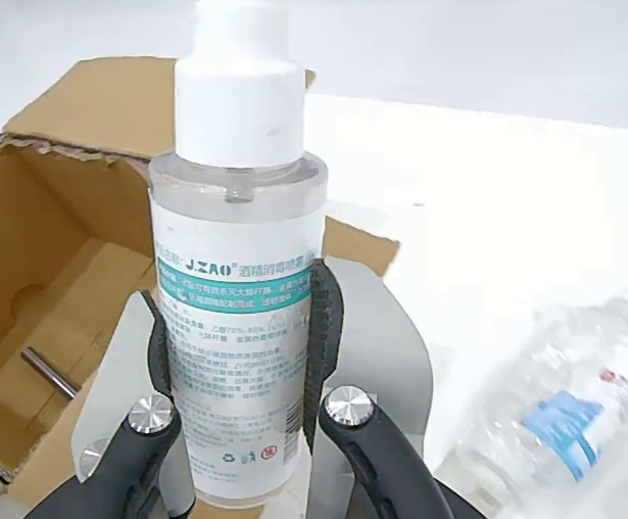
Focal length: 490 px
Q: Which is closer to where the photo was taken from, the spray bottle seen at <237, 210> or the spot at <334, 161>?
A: The spray bottle seen at <237, 210>.
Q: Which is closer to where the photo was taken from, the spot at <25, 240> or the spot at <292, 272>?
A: The spot at <292, 272>.
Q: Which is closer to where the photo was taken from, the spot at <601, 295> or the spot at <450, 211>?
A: The spot at <601, 295>.
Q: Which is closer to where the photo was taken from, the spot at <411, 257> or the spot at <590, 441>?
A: The spot at <590, 441>.
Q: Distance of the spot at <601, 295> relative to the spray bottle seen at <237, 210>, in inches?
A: 15.3 inches.
